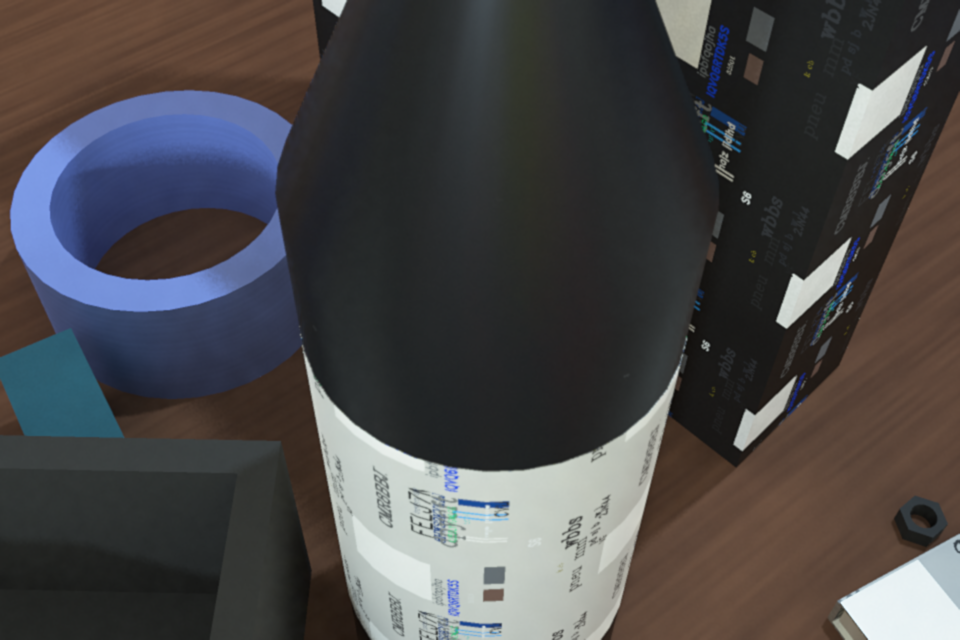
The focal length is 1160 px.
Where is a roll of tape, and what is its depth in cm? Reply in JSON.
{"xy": [140, 185], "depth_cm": 42.9}
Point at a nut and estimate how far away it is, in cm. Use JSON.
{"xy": [927, 513], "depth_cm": 36.6}
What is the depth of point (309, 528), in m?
0.36
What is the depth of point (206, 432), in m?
0.39
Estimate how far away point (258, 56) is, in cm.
50.2
